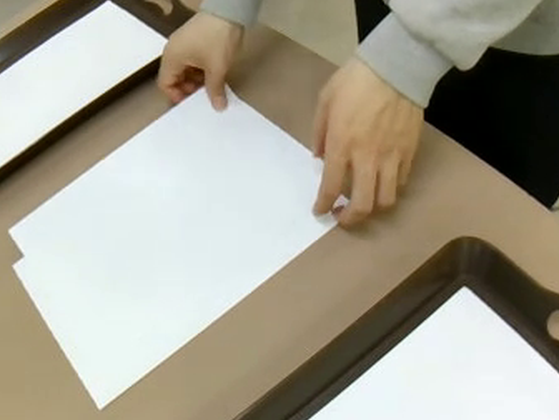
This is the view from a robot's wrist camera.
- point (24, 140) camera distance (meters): 0.708
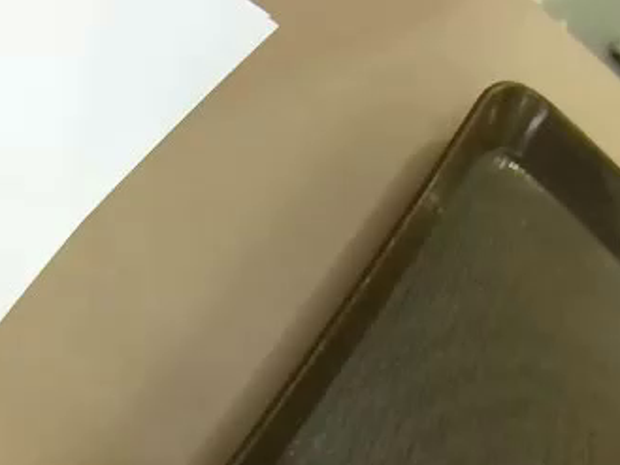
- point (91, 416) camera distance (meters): 0.231
